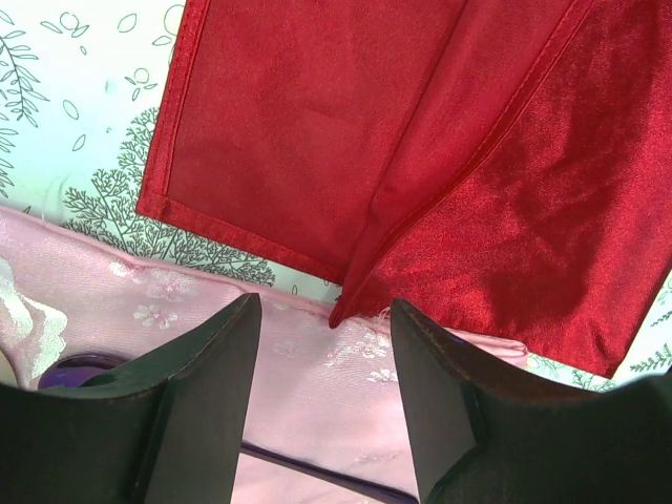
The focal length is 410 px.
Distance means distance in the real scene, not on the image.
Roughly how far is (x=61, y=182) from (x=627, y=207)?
264mm

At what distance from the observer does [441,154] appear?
0.18m

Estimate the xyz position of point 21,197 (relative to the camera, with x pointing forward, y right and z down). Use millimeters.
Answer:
(159, -120, -23)

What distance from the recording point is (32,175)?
0.16 metres

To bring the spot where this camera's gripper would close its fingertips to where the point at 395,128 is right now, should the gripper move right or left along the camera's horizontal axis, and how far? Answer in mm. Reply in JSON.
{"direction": "right", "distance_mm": 30}

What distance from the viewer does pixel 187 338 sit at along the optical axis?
0.327 ft

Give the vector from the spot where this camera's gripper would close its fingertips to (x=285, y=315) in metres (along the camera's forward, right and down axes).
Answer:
(0.025, -0.017, 0.007)

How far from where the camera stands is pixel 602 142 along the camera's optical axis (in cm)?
19.7

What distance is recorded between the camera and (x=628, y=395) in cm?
3.6

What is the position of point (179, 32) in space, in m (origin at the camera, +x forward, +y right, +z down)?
(0.152, -0.056, -0.084)

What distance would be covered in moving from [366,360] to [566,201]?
0.415 ft

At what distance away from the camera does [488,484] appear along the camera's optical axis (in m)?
0.06

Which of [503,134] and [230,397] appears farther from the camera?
[503,134]

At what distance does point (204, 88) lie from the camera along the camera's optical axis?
15.9 cm

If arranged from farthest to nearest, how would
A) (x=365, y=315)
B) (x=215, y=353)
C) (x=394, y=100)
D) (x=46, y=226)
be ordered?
1. (x=365, y=315)
2. (x=394, y=100)
3. (x=46, y=226)
4. (x=215, y=353)

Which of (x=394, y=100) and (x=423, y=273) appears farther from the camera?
(x=423, y=273)

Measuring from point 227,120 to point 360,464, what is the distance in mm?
188

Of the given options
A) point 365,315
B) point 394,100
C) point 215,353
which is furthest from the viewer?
point 365,315

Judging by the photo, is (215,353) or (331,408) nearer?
(215,353)

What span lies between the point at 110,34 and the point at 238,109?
2.03 inches

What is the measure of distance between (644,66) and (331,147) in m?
0.15

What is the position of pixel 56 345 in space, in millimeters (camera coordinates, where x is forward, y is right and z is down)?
(175, -116, 39)

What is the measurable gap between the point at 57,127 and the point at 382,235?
0.14m

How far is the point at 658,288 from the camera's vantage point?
0.22 meters

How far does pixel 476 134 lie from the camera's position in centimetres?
18.3

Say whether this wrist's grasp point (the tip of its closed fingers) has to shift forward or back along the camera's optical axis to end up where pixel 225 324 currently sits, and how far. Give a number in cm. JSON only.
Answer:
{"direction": "back", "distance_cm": 4.0}

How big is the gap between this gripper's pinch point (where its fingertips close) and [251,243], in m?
0.05
